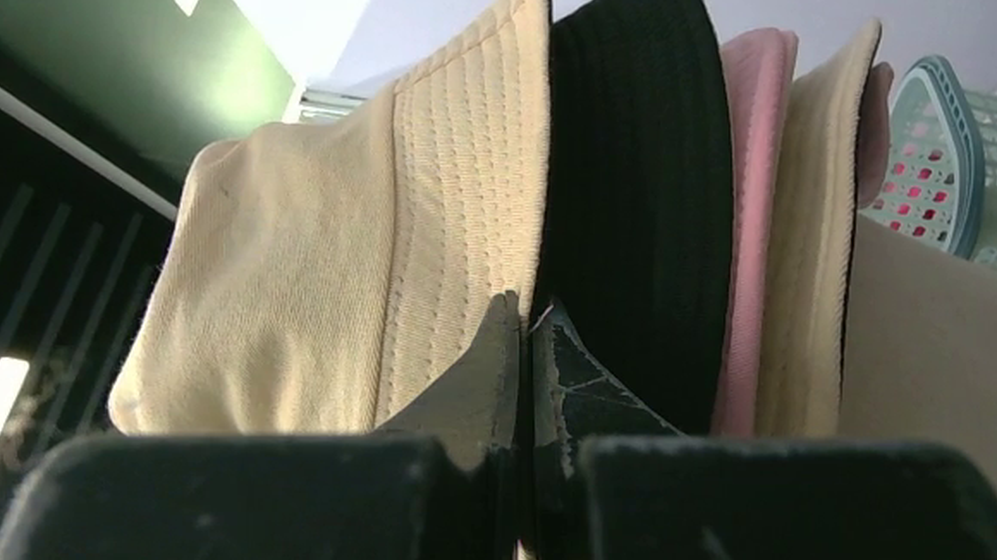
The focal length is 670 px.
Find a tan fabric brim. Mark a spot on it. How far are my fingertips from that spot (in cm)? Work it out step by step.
Where the fingertips would meet: pixel (531, 315), depth ≈ 14.9 cm
Tan fabric brim: pixel (817, 169), depth ≈ 14.2 cm
Ahead = object depth - fingertip depth = 14.2 - 14.9 = -0.7 cm
Right of the fingertips ≈ 6.1 cm
Down from the fingertips ≈ -3.2 cm
Total distance = √(ahead² + right² + down²) = √((-0.7)² + 6.1² + (-3.2)²) = 6.9 cm
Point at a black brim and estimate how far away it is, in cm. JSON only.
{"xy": [640, 186], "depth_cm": 14.8}
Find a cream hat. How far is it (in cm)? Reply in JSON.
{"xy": [342, 253], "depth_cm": 18.0}
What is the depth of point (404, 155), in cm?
18.2
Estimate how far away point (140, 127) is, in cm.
177.4
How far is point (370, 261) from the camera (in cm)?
17.6
